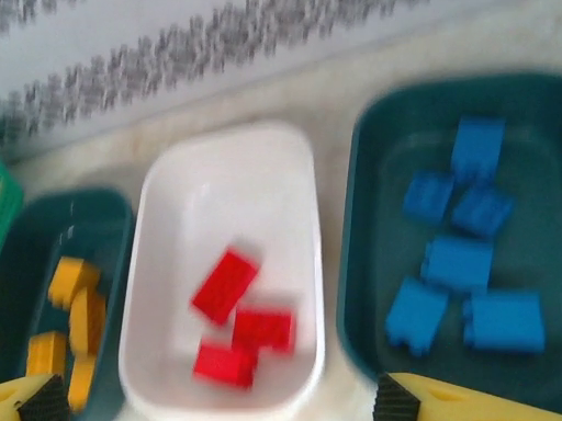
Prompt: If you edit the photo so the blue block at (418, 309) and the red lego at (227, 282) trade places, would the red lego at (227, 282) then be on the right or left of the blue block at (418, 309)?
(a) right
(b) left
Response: a

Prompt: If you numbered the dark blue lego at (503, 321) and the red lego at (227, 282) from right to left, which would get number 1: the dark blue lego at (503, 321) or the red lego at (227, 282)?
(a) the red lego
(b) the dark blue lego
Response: b

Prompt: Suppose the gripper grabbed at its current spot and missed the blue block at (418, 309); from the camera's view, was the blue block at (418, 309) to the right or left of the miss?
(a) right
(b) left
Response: a

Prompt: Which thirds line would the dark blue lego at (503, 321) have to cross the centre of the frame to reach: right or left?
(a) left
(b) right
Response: a

